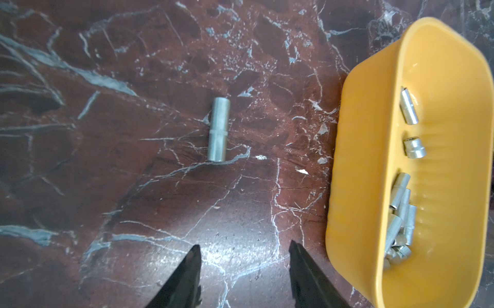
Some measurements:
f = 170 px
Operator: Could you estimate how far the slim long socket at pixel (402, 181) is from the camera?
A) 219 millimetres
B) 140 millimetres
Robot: A
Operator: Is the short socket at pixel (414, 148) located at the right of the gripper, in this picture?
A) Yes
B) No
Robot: A
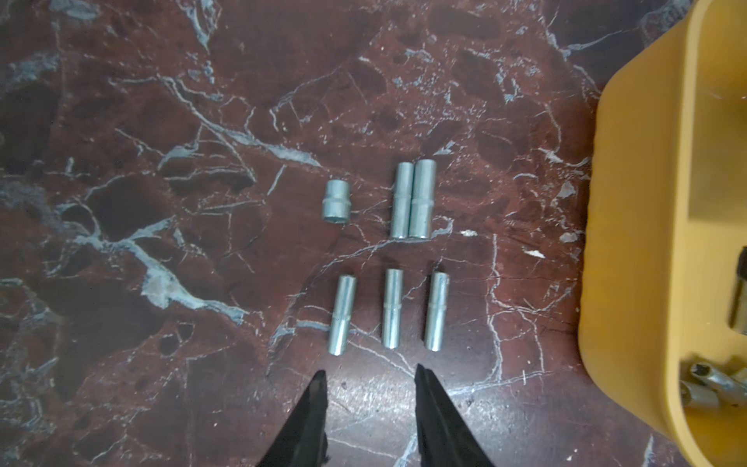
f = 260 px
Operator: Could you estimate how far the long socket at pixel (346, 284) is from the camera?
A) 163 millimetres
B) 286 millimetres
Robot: A
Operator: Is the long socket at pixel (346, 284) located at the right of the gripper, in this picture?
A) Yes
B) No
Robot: B
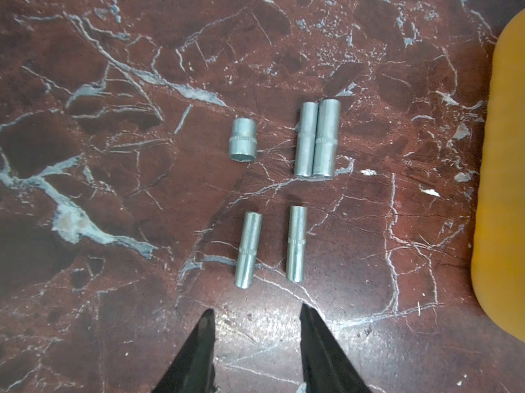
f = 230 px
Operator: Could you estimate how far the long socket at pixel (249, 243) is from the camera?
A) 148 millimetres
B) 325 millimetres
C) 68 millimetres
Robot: A
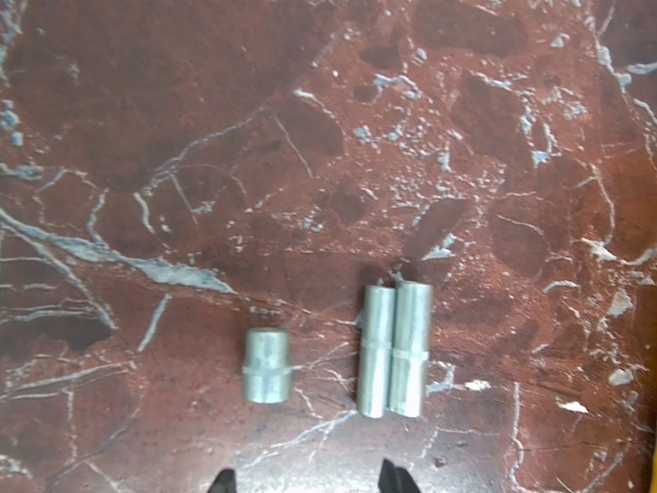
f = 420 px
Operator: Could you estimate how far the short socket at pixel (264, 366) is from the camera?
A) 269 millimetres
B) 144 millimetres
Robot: B
